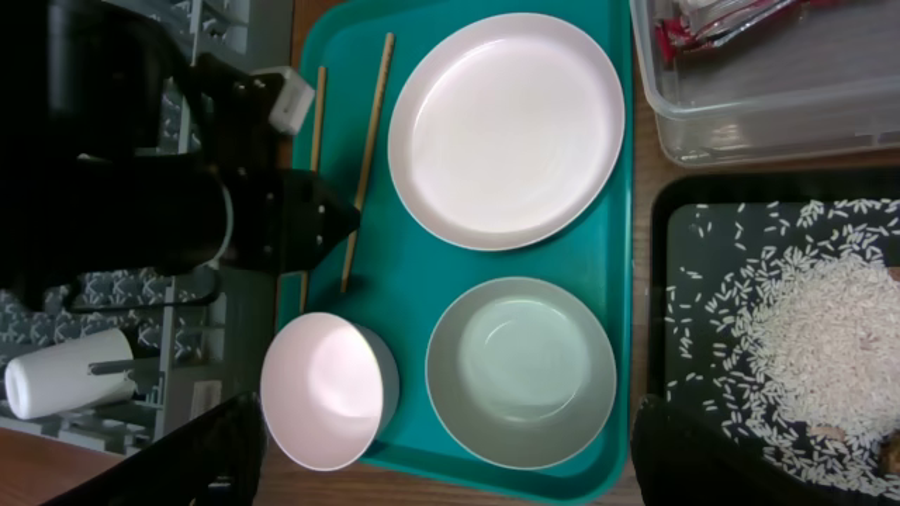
The true width of the white plate at column 508, row 120 is 19 centimeters.
